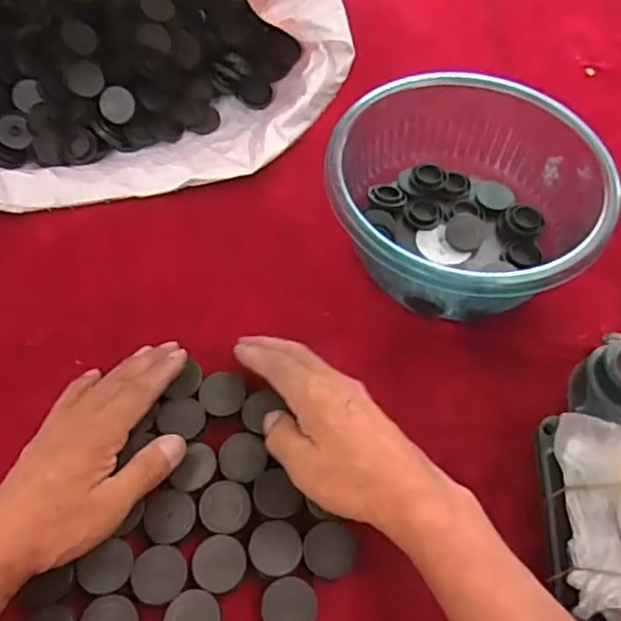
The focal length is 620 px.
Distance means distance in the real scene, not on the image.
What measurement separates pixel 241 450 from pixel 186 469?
1.49 inches

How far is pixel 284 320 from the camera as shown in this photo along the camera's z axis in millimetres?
492

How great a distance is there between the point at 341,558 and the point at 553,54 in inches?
23.45

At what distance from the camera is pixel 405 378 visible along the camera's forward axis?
1.513 ft

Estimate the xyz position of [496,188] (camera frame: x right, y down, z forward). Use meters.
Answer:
(0.170, -0.112, 0.565)

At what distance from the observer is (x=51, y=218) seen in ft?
1.744

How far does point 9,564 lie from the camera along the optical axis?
0.330m

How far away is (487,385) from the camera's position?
464 mm

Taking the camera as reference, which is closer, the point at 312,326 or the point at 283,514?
the point at 283,514

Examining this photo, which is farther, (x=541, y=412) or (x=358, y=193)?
(x=358, y=193)

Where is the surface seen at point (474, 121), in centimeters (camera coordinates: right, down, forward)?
(14.4, -16.6, 54.4)

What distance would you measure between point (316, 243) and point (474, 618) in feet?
1.012

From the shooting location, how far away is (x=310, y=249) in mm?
521

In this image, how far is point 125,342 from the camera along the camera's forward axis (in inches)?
18.48

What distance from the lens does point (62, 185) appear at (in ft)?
1.775

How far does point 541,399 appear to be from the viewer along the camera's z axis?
0.458 metres

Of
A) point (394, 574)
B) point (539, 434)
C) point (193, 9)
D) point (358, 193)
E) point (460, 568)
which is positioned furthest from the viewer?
point (193, 9)

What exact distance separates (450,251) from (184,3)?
1.249ft

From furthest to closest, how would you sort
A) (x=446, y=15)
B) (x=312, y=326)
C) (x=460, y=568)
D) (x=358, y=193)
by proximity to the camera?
(x=446, y=15), (x=358, y=193), (x=312, y=326), (x=460, y=568)

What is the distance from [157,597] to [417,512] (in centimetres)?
16.3

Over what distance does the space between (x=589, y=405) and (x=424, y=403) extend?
115mm

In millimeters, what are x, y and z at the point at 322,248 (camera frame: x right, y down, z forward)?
(10, -52, 520)

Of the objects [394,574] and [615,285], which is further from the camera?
[615,285]
